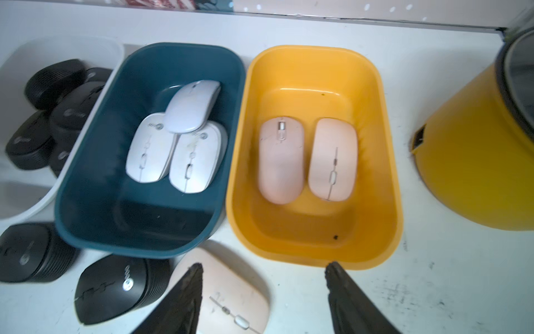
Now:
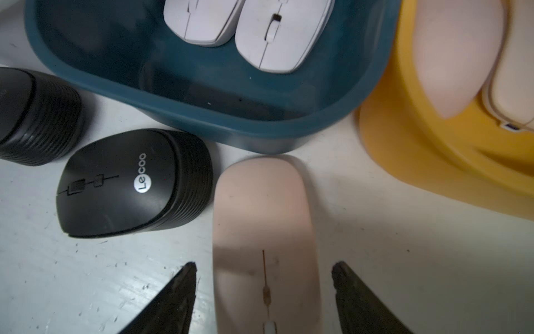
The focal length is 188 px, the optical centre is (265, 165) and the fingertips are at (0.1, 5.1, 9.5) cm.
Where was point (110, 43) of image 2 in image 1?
[93, 198]
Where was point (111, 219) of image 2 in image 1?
[110, 309]
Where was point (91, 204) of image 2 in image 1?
[98, 303]
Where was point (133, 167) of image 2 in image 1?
[122, 276]
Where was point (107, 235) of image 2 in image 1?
[108, 319]
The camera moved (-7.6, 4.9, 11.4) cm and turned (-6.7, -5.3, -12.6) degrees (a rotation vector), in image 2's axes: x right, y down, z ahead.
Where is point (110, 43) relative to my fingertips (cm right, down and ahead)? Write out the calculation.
In image 1: (93, 198)
Lens distortion: small, but non-square pixels can throw off triangulation
Depth by eye ≈ 11.7 cm
Right of the camera ≈ -9.7 cm
Down from the camera ≈ -7.1 cm
Offset = (right, down, depth) - fingertips = (-9.7, -7.1, 11.7) - (0.1, 5.1, 9.5) = (-9.8, -12.2, 2.2) cm
Between the fingers? no
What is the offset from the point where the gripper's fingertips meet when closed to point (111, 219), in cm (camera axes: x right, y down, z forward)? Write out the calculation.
In image 1: (110, 309)
Lens distortion: small, but non-square pixels can throw off triangulation
Depth by eye ≈ 10.3 cm
Right of the camera ≈ -8.5 cm
Down from the camera ≈ 2.8 cm
Offset = (right, down, depth) - fingertips = (-8.5, 2.8, 10.3) - (0.1, 5.1, 9.5) = (-8.6, -2.3, 0.8) cm
Between the fingers? no
